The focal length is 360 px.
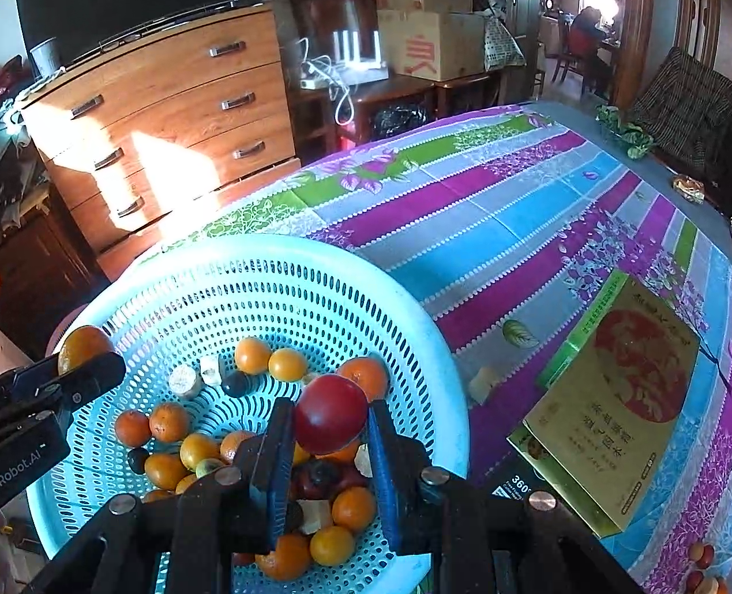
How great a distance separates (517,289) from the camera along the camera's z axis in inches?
17.09

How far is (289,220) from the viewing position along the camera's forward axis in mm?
504

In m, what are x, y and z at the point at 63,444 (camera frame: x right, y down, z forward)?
(-0.108, 0.052, 0.084)

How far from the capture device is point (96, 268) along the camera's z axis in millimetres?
929

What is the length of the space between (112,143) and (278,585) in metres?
1.067

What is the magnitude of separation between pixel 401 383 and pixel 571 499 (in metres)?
0.165

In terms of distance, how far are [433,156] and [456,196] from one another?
130 mm

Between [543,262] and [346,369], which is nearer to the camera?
[346,369]

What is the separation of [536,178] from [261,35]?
868 mm

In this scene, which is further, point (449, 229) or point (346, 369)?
point (449, 229)

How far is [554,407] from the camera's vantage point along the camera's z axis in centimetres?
21.5

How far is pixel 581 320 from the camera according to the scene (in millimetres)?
309

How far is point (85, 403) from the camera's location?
0.392ft

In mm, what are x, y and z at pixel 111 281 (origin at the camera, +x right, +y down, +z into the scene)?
(-834, -65, 947)

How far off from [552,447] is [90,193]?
115.5cm

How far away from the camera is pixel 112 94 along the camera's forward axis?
651 mm

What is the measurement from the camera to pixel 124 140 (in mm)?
757

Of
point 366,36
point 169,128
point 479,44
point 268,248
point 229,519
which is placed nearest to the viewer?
point 229,519

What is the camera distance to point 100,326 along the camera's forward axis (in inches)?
10.30

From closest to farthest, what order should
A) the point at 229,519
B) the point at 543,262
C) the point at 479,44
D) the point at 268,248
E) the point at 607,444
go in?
1. the point at 229,519
2. the point at 607,444
3. the point at 268,248
4. the point at 543,262
5. the point at 479,44

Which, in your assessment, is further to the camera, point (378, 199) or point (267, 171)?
point (267, 171)

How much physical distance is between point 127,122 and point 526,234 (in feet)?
3.306

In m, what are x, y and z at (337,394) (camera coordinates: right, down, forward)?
(-0.009, 0.031, 0.111)
